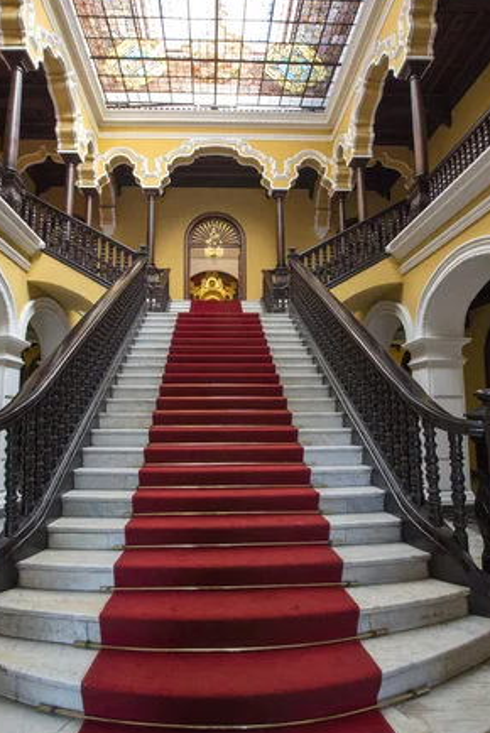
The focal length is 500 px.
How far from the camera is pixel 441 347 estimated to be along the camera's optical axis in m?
7.06

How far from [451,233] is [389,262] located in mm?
1860

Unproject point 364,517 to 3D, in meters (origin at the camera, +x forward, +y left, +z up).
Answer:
(3.24, -0.75, -0.95)

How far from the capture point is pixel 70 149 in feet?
32.0

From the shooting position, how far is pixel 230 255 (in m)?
14.0

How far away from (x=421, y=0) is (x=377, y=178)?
6.46 m

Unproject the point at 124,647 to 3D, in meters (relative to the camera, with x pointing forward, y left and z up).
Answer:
(2.21, 0.53, -1.22)

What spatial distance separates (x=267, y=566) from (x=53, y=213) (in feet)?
23.7

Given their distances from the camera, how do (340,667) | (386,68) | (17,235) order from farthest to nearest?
(386,68), (17,235), (340,667)

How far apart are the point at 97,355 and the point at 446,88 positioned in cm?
972

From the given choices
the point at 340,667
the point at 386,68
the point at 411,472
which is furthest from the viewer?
the point at 386,68

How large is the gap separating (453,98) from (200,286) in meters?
7.31

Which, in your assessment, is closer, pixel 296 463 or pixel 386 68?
pixel 296 463

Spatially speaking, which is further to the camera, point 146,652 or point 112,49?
point 112,49

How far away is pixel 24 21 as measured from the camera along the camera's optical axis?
23.2 ft

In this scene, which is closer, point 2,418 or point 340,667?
point 340,667

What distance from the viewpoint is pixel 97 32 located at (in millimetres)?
9366

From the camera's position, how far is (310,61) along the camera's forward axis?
1023 centimetres

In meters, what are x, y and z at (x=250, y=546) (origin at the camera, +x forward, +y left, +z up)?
(2.93, -0.03, -1.03)

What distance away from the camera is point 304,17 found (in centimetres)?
906

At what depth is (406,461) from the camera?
3.34m

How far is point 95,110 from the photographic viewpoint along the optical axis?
11016mm

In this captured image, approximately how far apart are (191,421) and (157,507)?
1291 millimetres
